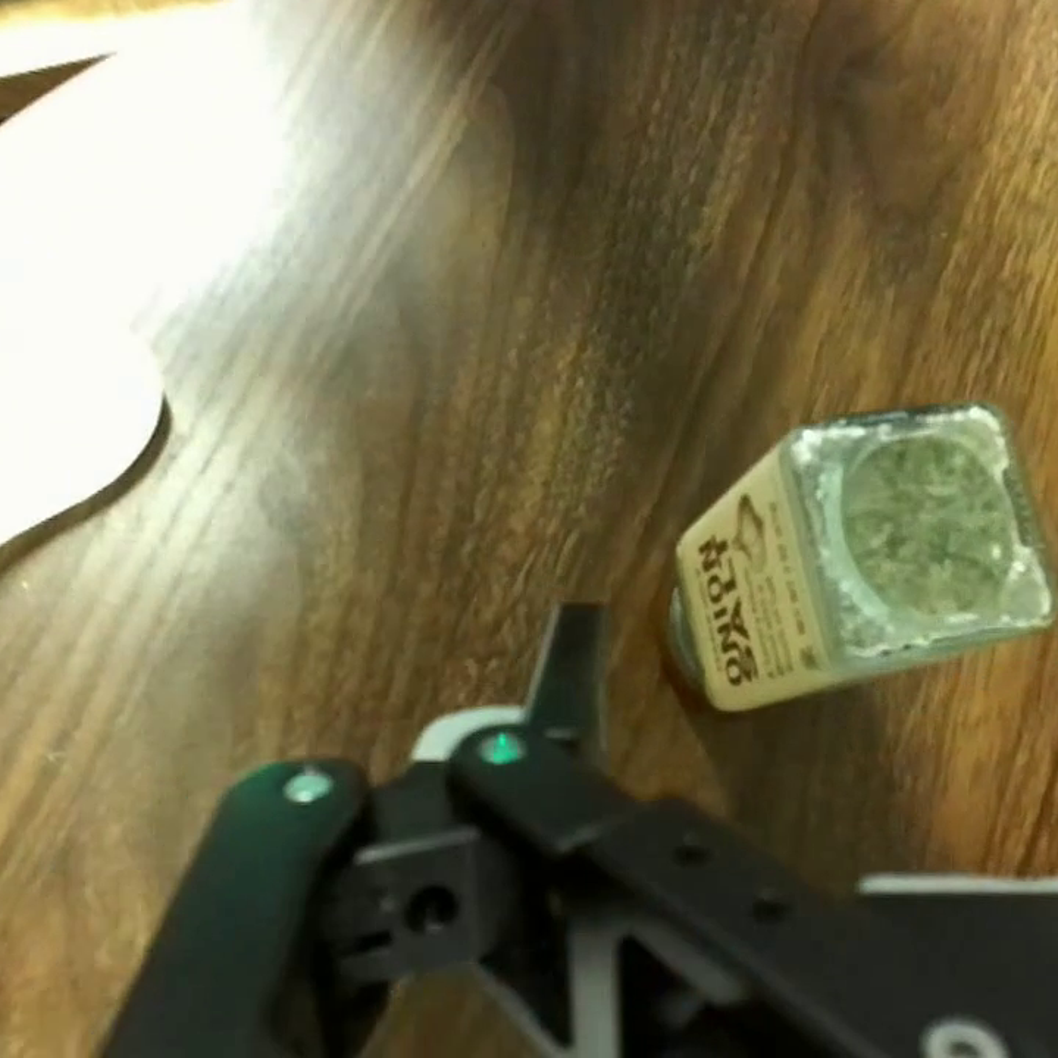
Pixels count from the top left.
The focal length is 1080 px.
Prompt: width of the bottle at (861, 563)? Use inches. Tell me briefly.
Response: The bottle at (861, 563): about 1.6 inches.

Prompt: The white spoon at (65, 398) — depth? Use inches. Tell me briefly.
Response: Maybe 9.3 inches.

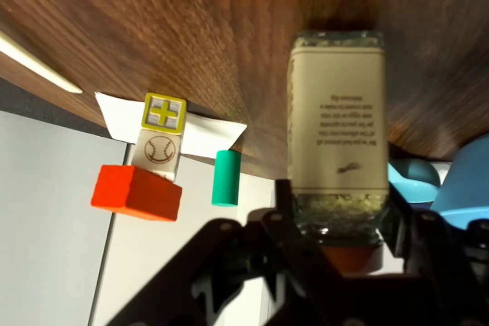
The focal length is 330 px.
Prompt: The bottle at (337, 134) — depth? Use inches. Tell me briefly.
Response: Maybe 5.5 inches.

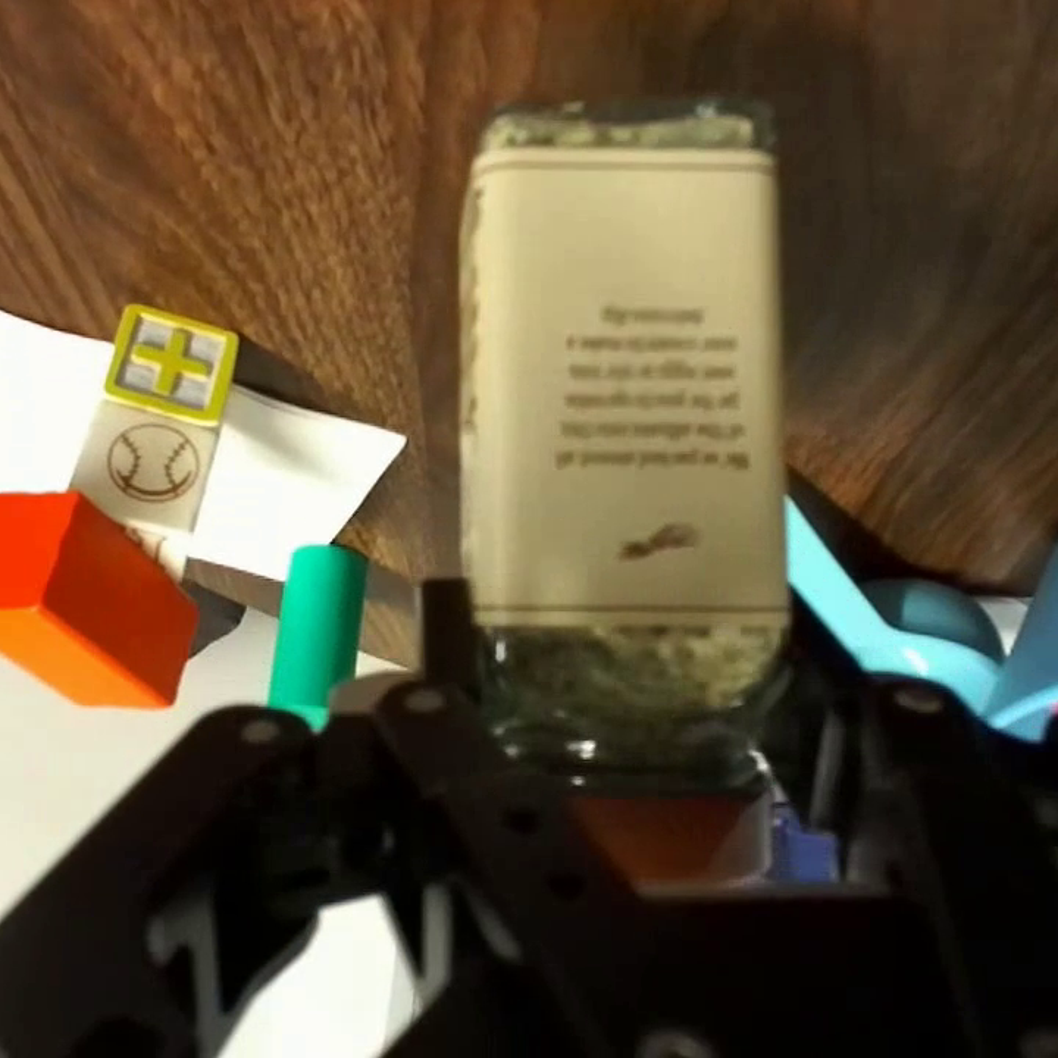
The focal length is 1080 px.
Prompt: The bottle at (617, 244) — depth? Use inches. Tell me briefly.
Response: Maybe 5.6 inches.

